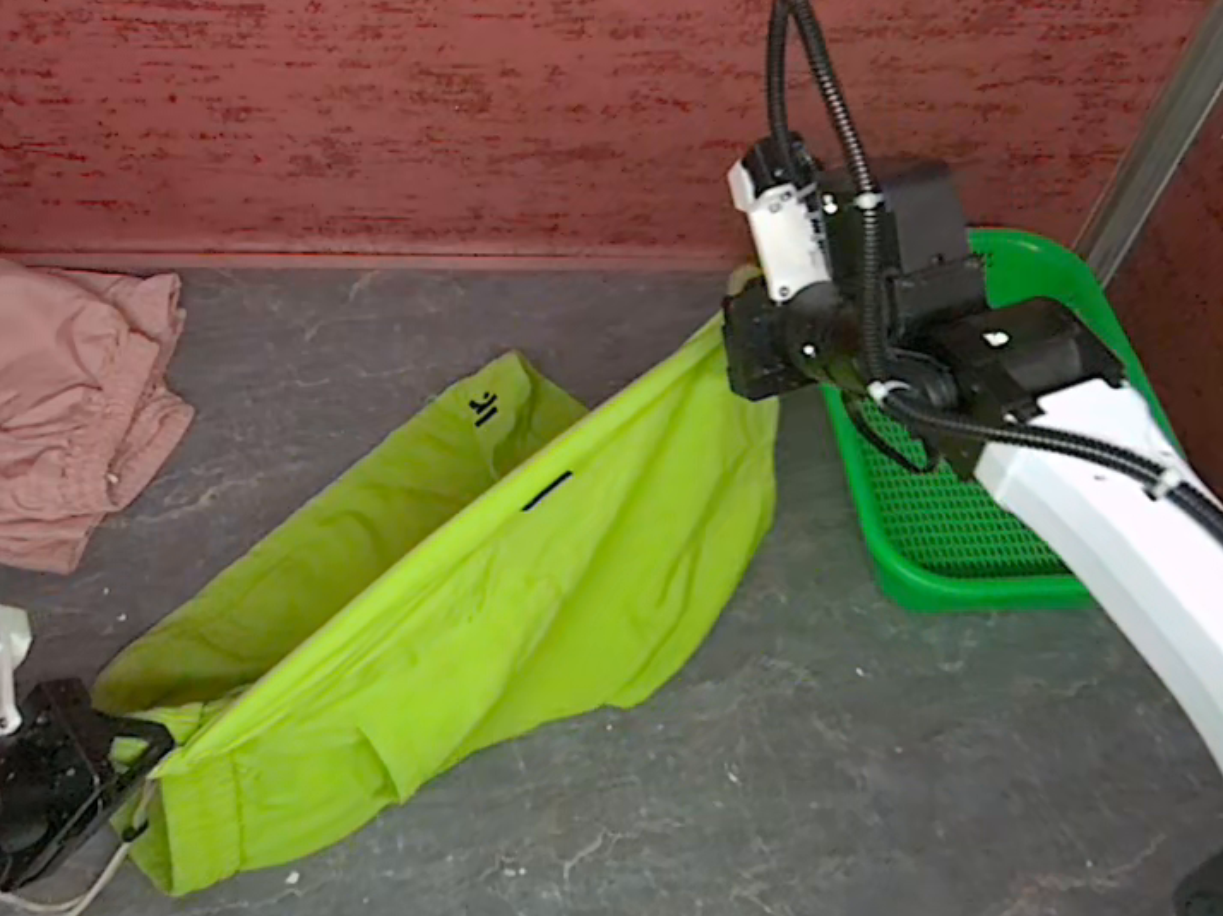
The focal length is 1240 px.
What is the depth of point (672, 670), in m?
0.95
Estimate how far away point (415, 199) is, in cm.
121.8
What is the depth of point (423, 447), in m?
1.08
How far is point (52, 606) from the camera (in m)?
0.99
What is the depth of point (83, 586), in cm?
100.9
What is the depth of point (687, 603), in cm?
95.1
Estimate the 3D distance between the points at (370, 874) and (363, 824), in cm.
3.4
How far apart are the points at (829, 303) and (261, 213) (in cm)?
68.1
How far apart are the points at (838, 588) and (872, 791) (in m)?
0.18
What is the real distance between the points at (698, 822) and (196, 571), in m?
0.44
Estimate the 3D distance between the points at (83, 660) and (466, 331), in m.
0.46
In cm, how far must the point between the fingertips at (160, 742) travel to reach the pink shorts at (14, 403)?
46.2
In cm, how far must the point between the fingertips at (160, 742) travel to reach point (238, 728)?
5.3
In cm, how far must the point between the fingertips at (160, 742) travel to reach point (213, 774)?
8.0
